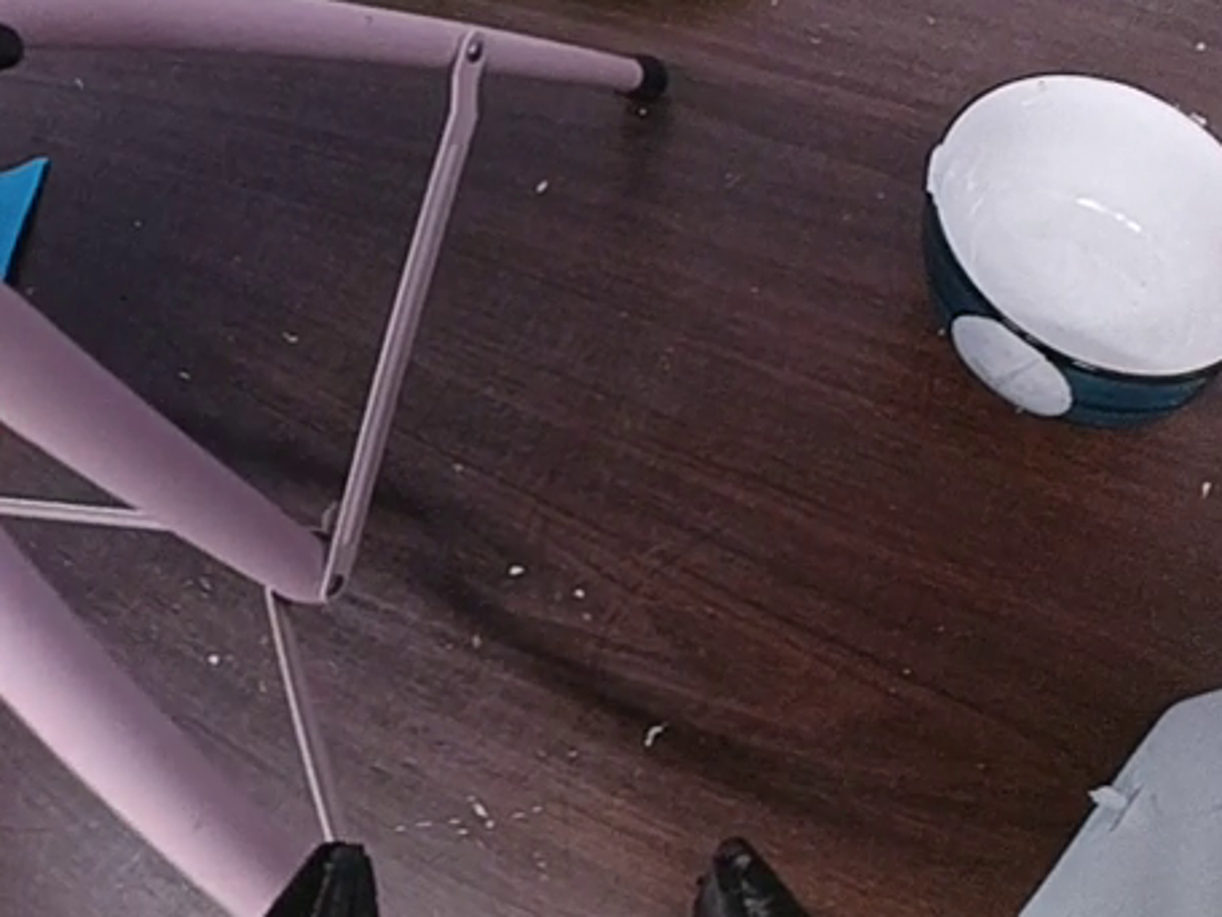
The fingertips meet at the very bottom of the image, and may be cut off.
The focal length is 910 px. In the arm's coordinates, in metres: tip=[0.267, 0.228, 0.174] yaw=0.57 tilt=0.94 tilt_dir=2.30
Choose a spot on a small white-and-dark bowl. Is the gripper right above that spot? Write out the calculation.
Small white-and-dark bowl: at (1097, 239)
Where the gripper would land: (659, 866)
Offset right in the picture ~ 0.168 m
Offset up in the picture ~ 0.175 m
Picture right, in the arm's axes = (cos(yaw), sin(yaw)) = (cos(0.57), sin(0.57)) = (0.842, 0.540)
Picture up, in the arm's axes = (-sin(yaw), cos(yaw)) = (-0.540, 0.842)
Move = offset right * picture right + offset up * picture up = 0.168 * (0.842, 0.540) + 0.175 * (-0.540, 0.842) = (0.047, 0.238) m
Target = tip + move = (0.267, 0.228) + (0.047, 0.238) = (0.314, 0.466) m
Distance to move = sqrt(0.047**2 + 0.238**2) = 0.243 m
Lined up (within 0.02 m)? 0.243 >= 0.02, so no
